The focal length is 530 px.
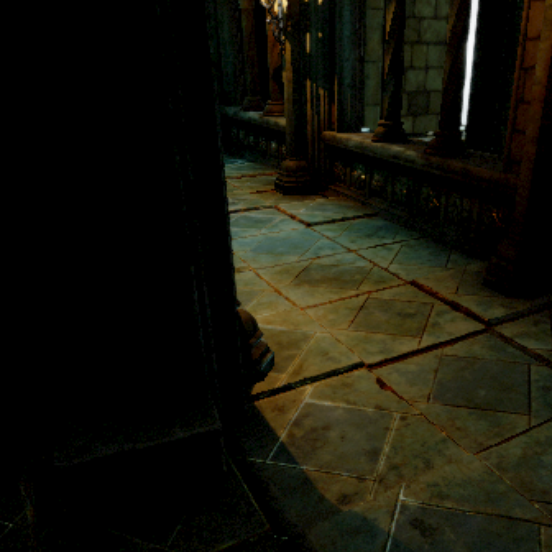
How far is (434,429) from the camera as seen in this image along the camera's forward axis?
248 centimetres

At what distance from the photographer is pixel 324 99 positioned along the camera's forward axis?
22.2 feet

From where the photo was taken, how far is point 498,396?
2731mm

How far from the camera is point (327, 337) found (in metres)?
3.35

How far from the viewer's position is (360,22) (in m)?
6.38

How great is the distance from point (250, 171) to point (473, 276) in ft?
16.3

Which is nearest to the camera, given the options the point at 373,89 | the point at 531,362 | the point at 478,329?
the point at 531,362

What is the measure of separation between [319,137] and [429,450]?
5.31 metres

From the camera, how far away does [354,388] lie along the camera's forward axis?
2.86 meters

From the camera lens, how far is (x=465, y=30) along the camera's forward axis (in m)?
4.71

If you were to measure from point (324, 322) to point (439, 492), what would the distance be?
1.71m

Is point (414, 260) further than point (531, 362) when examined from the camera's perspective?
Yes

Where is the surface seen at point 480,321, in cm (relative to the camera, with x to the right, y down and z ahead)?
(144, 32, 349)

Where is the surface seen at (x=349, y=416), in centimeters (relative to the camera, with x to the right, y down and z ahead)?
(39, 73, 263)

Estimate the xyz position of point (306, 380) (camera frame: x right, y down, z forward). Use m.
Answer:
(0.19, 0.60, 2.93)

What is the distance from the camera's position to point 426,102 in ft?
40.6

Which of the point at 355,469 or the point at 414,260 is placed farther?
the point at 414,260

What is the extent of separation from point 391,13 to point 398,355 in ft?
12.9

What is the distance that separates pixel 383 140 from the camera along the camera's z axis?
19.1 ft

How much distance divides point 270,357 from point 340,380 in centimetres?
42

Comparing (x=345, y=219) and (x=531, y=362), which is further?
(x=345, y=219)

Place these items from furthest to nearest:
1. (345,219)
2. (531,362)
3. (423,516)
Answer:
1. (345,219)
2. (531,362)
3. (423,516)

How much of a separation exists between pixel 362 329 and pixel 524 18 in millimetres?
2647
